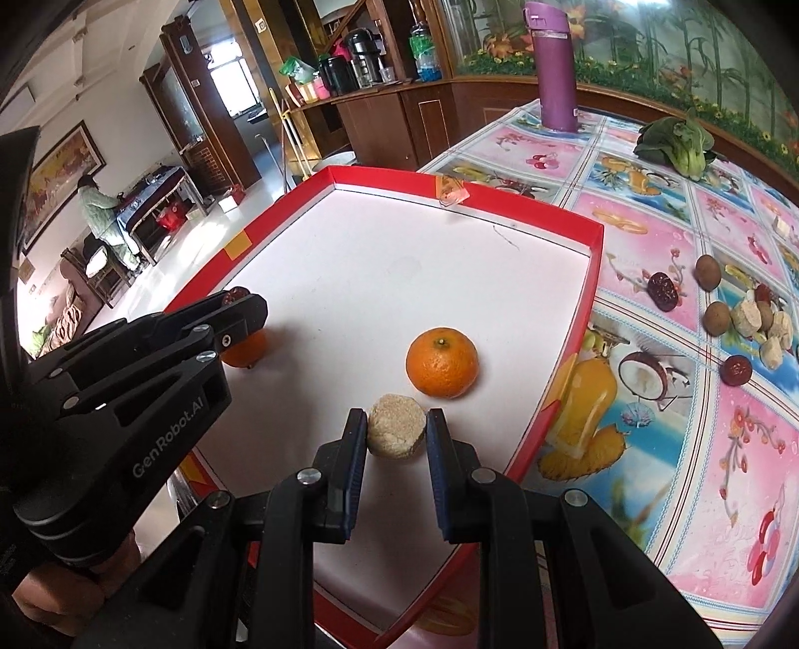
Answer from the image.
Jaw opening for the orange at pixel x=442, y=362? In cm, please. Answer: 3.2
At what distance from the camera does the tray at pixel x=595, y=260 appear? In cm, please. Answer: 15.5
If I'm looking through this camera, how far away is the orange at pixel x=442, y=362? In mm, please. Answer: 126
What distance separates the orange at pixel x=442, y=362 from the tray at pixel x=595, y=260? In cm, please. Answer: 12.0
